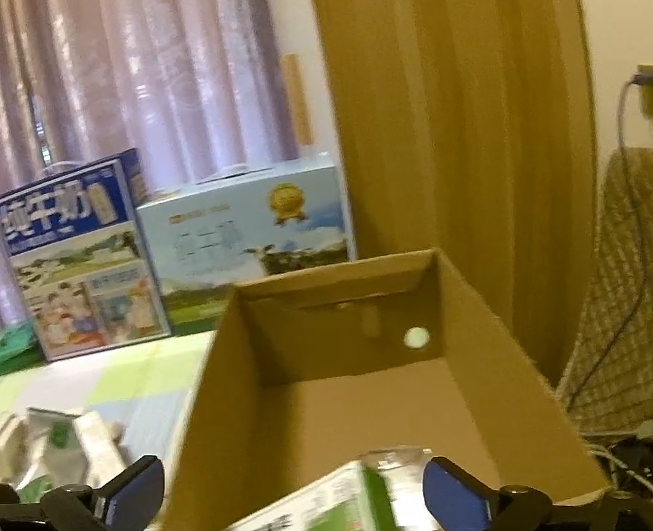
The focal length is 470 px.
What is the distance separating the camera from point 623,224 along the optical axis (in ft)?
2.251

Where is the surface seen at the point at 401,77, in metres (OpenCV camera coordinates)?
(0.122, -0.305, 0.727)

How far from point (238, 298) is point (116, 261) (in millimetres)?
258

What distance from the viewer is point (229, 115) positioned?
4.791 feet

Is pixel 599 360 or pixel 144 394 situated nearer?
pixel 144 394

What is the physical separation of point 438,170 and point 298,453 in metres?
0.544

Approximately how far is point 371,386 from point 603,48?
2.421 ft

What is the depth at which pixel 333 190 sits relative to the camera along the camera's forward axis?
627mm

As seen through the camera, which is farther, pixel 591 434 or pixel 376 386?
pixel 591 434

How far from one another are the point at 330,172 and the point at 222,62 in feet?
3.273

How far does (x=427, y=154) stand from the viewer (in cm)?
77.3

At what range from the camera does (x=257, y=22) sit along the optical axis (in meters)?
1.371

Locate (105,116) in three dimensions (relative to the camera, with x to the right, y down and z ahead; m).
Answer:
(-0.713, -0.522, 1.426)

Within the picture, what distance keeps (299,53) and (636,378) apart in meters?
0.883

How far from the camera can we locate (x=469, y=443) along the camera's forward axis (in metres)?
0.387

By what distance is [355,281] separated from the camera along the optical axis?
47.5 cm

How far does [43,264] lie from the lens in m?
0.609

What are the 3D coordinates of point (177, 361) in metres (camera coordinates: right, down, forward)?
(-0.197, 0.124, 0.604)

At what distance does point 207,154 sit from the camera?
59.35 inches

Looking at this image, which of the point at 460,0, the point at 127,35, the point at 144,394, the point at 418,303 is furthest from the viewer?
the point at 127,35

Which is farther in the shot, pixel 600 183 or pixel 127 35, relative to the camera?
pixel 127 35

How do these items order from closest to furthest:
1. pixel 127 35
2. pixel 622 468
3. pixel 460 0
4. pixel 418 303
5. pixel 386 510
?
pixel 386 510 < pixel 418 303 < pixel 622 468 < pixel 460 0 < pixel 127 35

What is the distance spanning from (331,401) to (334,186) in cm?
28.5
